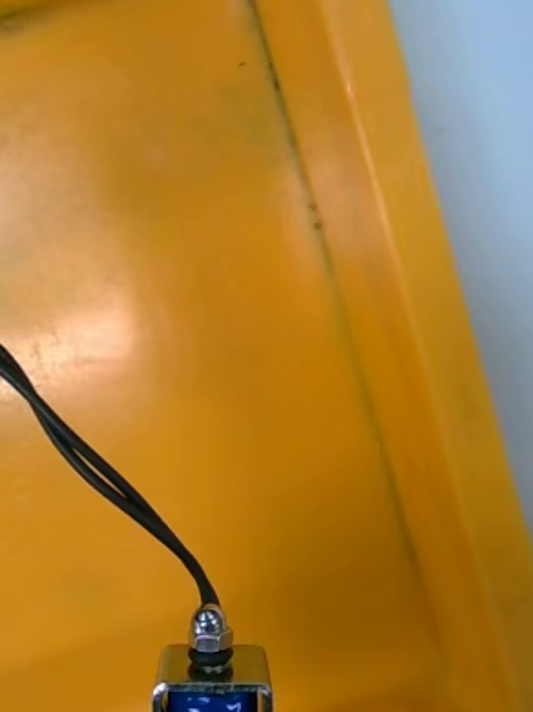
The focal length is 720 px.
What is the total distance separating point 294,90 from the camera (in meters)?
0.246

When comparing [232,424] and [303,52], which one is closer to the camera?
[303,52]

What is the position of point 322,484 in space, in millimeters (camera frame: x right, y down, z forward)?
(20, 47, 258)

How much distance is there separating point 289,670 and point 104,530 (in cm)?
8.7

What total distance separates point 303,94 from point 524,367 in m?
0.121

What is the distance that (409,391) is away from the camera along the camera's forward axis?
20.4cm

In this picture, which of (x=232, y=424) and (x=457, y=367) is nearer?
(x=457, y=367)

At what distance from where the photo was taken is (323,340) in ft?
0.839

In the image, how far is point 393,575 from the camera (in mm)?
260

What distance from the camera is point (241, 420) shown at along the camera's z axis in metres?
0.255

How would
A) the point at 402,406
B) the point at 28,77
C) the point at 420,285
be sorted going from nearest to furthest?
the point at 420,285
the point at 402,406
the point at 28,77

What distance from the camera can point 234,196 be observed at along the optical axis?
25.2cm

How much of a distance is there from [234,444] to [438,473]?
0.262ft

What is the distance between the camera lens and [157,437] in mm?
253

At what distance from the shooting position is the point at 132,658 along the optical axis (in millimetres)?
255

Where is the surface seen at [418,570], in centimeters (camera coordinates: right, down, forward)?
(5.6, 7.9, 26.1)

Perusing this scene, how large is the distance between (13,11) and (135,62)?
43 mm

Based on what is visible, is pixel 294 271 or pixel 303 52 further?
pixel 294 271

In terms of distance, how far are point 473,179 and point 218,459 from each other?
0.433 ft

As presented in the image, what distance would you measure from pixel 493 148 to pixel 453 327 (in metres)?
0.098

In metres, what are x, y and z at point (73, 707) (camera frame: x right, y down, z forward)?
(-0.072, 0.132, 0.254)

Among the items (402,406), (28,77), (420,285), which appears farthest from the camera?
(28,77)

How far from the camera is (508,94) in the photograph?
25.9cm
